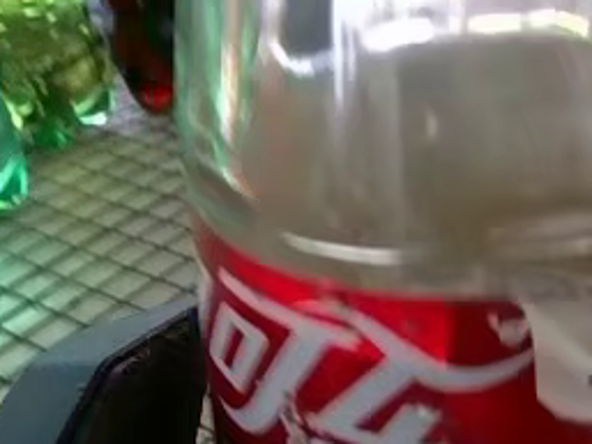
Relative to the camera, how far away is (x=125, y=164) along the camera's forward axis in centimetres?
35.4

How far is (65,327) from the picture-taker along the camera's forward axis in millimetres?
263

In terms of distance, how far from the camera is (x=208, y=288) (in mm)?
78

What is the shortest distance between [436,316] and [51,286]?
23.2 centimetres

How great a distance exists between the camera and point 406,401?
6.9 centimetres

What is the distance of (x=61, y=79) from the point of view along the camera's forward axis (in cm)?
36.6

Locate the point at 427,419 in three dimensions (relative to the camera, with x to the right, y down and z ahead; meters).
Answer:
(0.010, 0.015, 0.068)

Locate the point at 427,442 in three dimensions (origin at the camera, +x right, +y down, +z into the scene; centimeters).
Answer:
(1.0, 1.7, 6.9)

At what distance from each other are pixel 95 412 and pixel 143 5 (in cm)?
32.2

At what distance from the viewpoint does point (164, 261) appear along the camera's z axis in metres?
0.29

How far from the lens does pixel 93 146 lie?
37.2cm

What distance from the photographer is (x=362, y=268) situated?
6.8cm

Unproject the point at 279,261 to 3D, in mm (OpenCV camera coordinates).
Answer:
(-1, 3, 71)

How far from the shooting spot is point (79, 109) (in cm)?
37.8
